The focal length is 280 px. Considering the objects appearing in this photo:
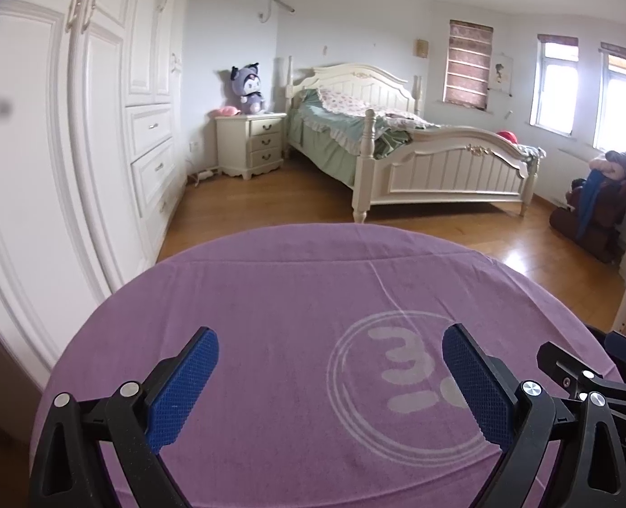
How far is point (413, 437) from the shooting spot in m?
0.151

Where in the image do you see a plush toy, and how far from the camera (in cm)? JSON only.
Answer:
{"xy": [250, 89], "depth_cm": 240.5}

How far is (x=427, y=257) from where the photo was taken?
335mm

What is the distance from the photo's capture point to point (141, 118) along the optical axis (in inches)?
39.04

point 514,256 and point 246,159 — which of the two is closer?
point 514,256

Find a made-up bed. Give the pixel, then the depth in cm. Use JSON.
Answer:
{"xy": [398, 153], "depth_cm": 150.9}

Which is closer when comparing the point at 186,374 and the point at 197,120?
the point at 186,374

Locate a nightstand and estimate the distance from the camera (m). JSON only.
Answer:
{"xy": [251, 144], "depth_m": 2.412}

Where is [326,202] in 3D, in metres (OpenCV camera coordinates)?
(0.097, -0.383, 2.039)

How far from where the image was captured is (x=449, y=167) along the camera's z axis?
65.85 inches

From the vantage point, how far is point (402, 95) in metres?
3.305

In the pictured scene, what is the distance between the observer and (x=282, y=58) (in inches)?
107.40

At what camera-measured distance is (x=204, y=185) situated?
2.392 metres

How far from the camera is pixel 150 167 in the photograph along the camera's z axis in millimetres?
1168

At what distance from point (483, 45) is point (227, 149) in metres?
3.837

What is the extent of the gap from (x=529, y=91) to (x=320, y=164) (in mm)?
3175

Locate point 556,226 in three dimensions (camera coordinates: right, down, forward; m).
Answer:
(2.335, -0.272, 1.922)

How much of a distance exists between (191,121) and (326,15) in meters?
2.165

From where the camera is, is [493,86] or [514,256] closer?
[514,256]

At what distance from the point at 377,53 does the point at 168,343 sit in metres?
3.991

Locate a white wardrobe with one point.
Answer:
(77, 135)
